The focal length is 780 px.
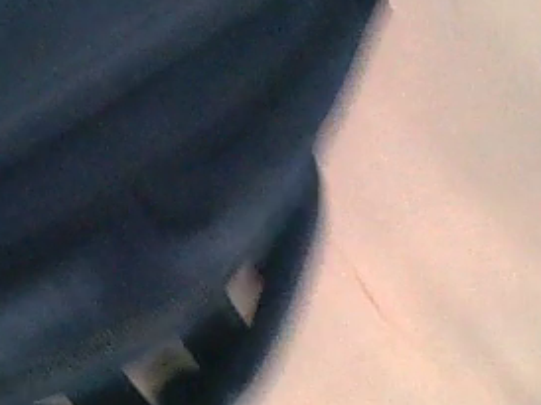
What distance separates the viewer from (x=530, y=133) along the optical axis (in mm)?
409

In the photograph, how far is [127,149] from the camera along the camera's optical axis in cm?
21.6

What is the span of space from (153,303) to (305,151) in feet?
0.227

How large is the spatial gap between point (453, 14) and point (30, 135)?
267 millimetres

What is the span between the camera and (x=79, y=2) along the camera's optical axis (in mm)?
205

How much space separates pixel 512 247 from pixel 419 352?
0.244ft

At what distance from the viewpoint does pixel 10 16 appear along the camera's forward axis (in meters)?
0.193

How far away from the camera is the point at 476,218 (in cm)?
38.3

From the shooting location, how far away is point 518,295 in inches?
15.15

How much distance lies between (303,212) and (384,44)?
0.149 metres

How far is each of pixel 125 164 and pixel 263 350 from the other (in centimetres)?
8.3

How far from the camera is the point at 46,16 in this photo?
0.653 feet

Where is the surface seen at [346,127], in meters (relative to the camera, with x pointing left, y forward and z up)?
(-0.033, 0.362, 0.034)

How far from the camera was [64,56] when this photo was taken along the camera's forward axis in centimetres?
20.2

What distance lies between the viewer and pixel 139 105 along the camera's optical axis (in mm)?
218

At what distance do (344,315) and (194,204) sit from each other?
138mm

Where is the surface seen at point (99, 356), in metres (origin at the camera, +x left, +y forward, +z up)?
(0.047, 0.212, -0.043)

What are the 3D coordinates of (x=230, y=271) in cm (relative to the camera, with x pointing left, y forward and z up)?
(1.2, 22.7, -2.0)
